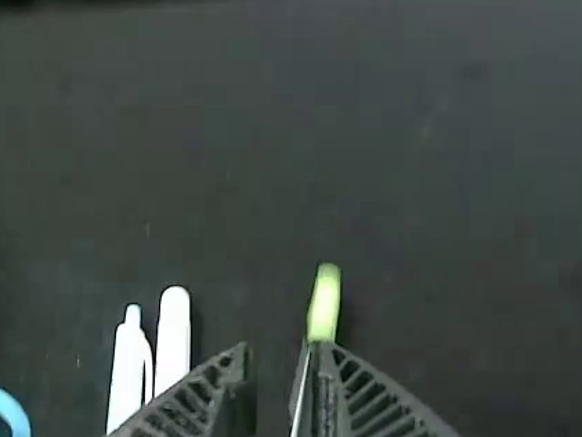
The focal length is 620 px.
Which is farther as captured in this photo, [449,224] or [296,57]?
[296,57]

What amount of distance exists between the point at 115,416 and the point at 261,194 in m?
0.121

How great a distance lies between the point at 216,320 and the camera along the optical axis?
0.249 m

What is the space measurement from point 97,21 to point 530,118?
0.885 ft

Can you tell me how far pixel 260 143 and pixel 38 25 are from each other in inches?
7.26

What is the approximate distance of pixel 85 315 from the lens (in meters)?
0.254

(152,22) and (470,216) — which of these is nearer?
(470,216)

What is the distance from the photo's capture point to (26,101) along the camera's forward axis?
13.94 inches

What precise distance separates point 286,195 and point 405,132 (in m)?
0.075

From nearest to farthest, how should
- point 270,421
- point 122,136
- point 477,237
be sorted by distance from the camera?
point 270,421 < point 477,237 < point 122,136

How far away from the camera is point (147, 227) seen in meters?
0.285

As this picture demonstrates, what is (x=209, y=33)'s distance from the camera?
0.394 m

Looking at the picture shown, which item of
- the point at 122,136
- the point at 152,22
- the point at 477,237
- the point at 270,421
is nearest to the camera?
the point at 270,421

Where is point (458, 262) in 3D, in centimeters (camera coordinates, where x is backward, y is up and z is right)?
(-26.2, -1.9, 7.1)

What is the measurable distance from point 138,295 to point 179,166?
0.078 meters

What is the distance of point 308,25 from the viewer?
39.7 centimetres

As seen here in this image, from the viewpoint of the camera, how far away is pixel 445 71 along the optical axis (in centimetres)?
35.8

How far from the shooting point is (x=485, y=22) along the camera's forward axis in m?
0.393

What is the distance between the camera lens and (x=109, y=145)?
32.5cm

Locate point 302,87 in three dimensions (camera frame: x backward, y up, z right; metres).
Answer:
(-0.352, 0.072, 0.006)

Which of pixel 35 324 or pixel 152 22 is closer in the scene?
pixel 35 324

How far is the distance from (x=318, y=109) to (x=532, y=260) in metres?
0.140

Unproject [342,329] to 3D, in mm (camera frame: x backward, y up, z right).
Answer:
(-242, -44, 20)
